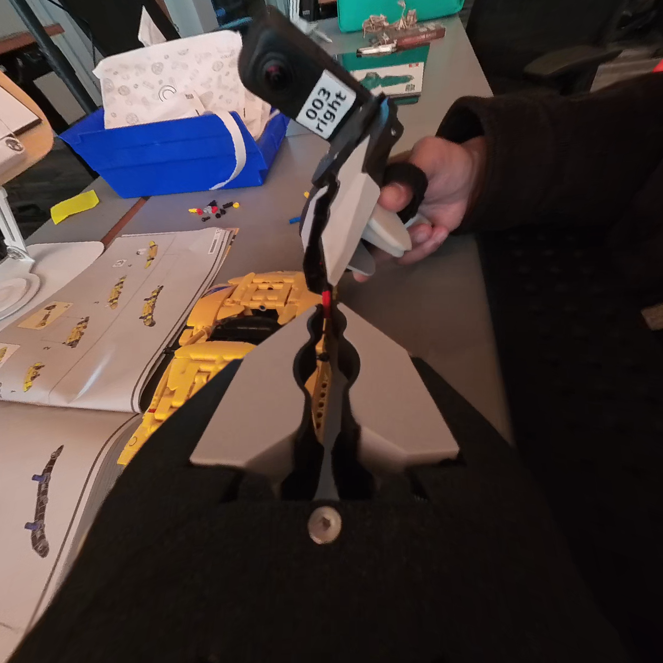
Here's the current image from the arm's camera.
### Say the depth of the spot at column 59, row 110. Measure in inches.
110.3in or so.

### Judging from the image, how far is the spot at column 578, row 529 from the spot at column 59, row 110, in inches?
It comes to 179.2in.

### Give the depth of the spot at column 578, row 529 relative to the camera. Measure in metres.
Maybe 0.144m.

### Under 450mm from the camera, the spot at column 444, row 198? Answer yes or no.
yes

